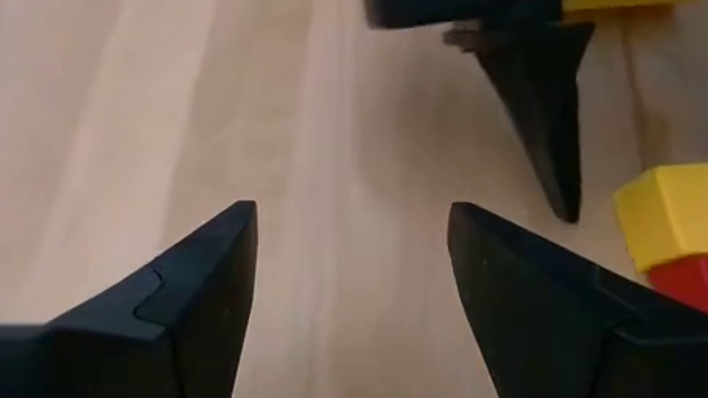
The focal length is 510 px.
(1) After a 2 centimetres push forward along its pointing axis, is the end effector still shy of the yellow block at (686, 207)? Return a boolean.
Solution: True
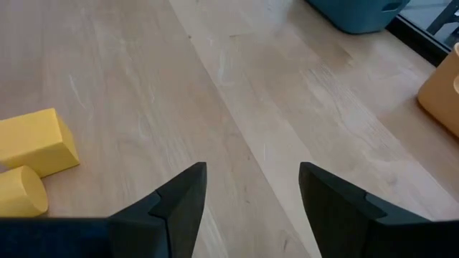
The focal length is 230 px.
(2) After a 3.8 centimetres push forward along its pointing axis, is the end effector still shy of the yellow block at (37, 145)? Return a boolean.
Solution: False
